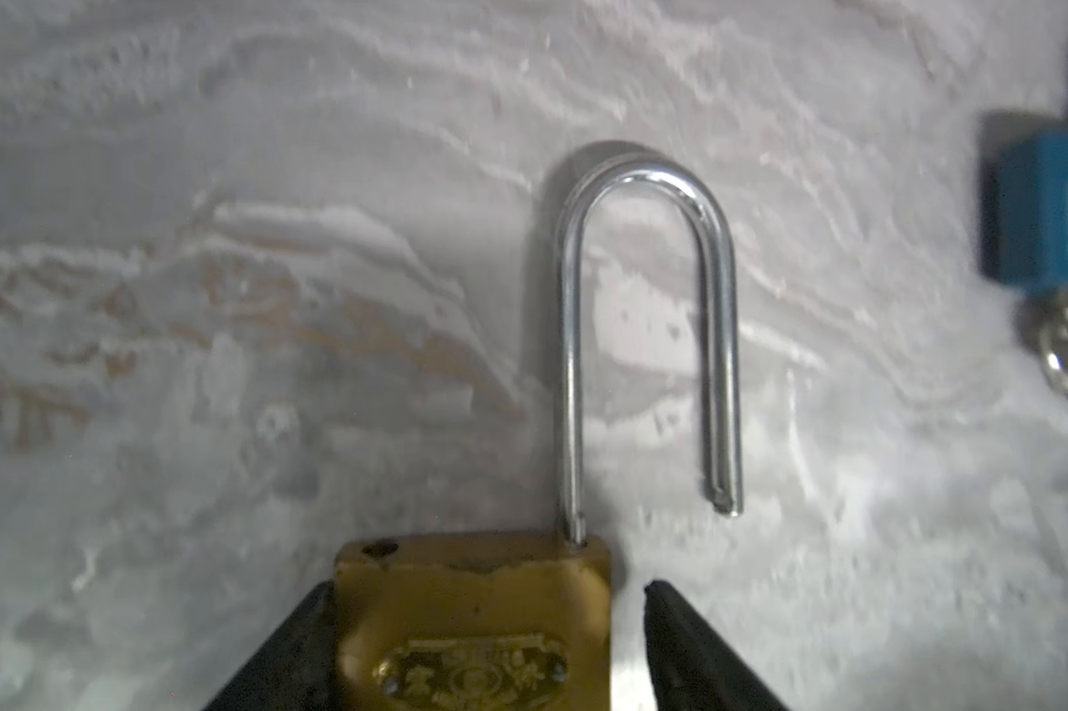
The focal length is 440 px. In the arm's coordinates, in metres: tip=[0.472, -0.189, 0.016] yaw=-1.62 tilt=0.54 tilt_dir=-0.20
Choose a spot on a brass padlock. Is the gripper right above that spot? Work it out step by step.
Brass padlock: at (471, 653)
Where the gripper would land: (494, 612)
Error right in the image ≈ -0.005 m
Error up in the image ≈ -0.001 m
Image right, in the arm's axes = (cos(yaw), sin(yaw)) = (cos(-1.62), sin(-1.62)) = (-0.049, -0.999)
Image up, in the arm's axes = (-sin(yaw), cos(yaw)) = (0.999, -0.049)
Move = error right * image right + error up * image up = -0.005 * (-0.049, -0.999) + (-0.001) * (0.999, -0.049) = (-0.001, 0.005) m
Target = tip + move = (0.472, -0.189) + (-0.001, 0.005) = (0.471, -0.184) m
Length of the move = sqrt((-0.001)^2 + 0.005^2) = 0.005 m
Lined up (within 0.02 m)? 0.005 < 0.02, so yes
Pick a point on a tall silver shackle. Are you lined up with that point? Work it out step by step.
Tall silver shackle: at (628, 169)
Where the gripper would land: (494, 612)
Error right in the image ≈ 0.034 m
Error up in the image ≈ 0.096 m
Image right, in the arm's axes = (cos(yaw), sin(yaw)) = (cos(-1.62), sin(-1.62)) = (-0.049, -0.999)
Image up, in the arm's axes = (-sin(yaw), cos(yaw)) = (0.999, -0.049)
Move = error right * image right + error up * image up = 0.034 * (-0.049, -0.999) + 0.096 * (0.999, -0.049) = (0.094, -0.039) m
Target = tip + move = (0.472, -0.189) + (0.094, -0.039) = (0.566, -0.228) m
Length of the move = sqrt(0.094^2 + (-0.039)^2) = 0.102 m
Lined up (within 0.02 m)? 0.102 >= 0.02, so no
